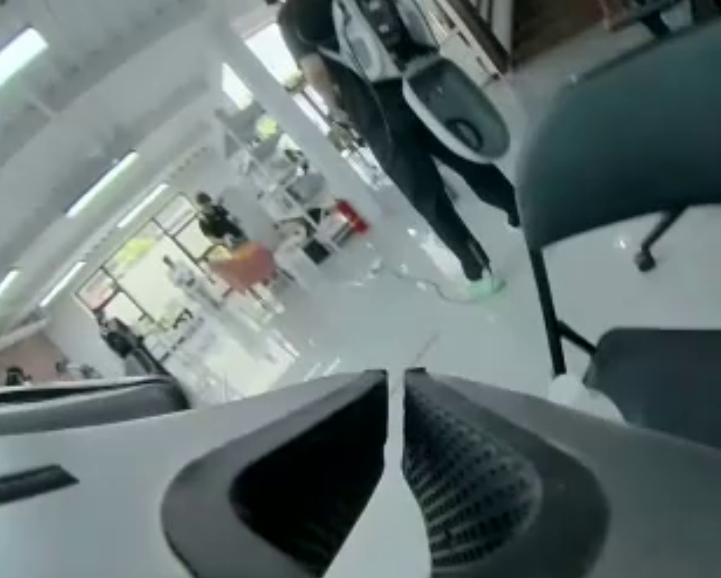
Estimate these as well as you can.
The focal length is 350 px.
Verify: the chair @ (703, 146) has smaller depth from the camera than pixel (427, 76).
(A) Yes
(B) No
A
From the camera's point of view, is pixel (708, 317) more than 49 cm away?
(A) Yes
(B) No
A
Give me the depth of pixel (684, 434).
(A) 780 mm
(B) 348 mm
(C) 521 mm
B
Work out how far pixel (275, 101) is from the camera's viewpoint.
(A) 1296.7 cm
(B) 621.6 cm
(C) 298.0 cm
C
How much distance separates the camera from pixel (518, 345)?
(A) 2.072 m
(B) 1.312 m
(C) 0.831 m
B
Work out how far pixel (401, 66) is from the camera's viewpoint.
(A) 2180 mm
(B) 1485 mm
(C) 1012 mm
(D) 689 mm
C
